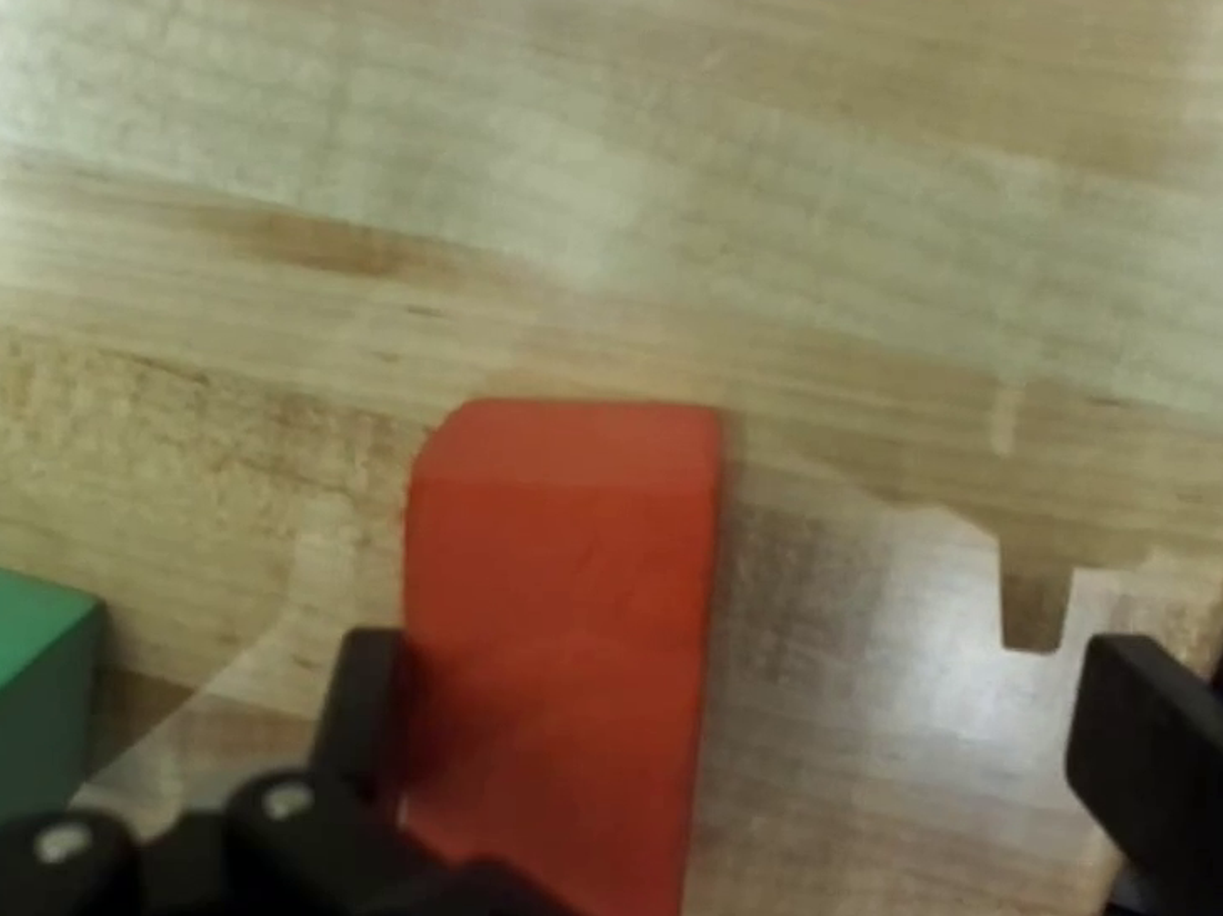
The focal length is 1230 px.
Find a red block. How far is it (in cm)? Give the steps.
Pixel: (563, 488)
Endpoints: (415, 664), (700, 690)
Span in the image = √((700 - 415)² + (690 - 664)²) = 286 px
Actual span ≈ 3.5 cm
Depth = focal length × actual span / span in the image = 1230 × 3.5 / 286 = 15.1 cm
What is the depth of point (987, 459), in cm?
17.2
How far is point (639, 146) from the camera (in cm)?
16.5
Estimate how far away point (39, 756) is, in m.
0.20
